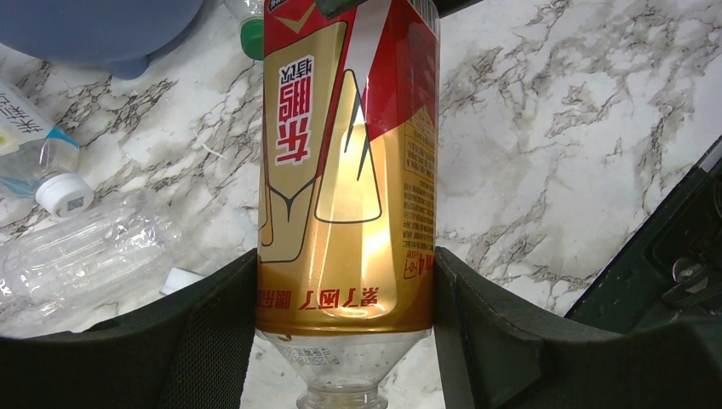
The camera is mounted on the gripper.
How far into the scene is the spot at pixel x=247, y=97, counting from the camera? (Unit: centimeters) 32.9 cm
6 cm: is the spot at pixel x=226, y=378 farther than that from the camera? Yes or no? Yes
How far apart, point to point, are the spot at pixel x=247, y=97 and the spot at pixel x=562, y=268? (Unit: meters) 0.313 m
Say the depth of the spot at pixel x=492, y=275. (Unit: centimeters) 30.7 cm
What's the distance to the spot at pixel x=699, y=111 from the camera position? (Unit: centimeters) 36.0 cm
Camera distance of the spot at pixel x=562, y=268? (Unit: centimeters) 31.3 cm
